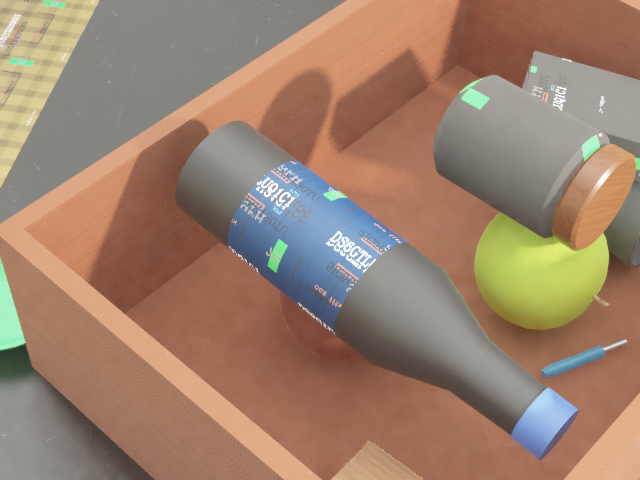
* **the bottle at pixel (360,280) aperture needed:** 2.3 inches
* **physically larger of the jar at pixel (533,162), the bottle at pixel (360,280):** the bottle
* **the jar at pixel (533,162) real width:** 2.5 inches
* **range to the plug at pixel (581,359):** 25.3 inches
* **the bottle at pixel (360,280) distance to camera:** 20.9 inches
